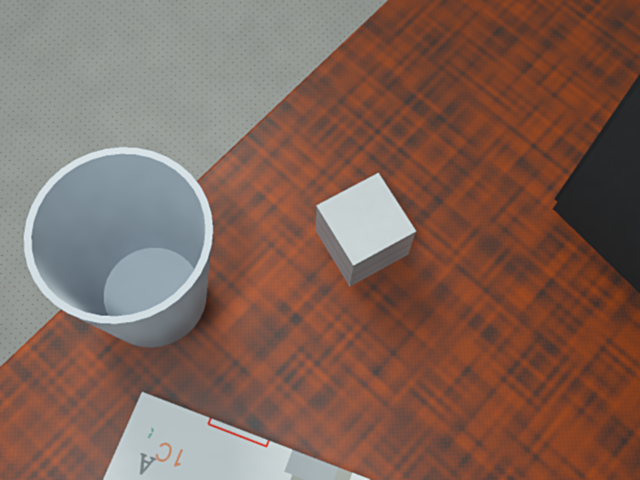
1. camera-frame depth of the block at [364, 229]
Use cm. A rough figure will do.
46 cm.
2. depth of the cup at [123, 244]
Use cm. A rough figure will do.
48 cm.
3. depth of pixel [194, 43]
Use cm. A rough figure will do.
157 cm.
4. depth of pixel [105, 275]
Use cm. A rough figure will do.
48 cm.
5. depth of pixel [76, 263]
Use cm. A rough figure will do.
44 cm.
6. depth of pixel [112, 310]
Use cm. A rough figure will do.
48 cm.
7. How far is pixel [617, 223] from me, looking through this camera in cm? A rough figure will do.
46 cm.
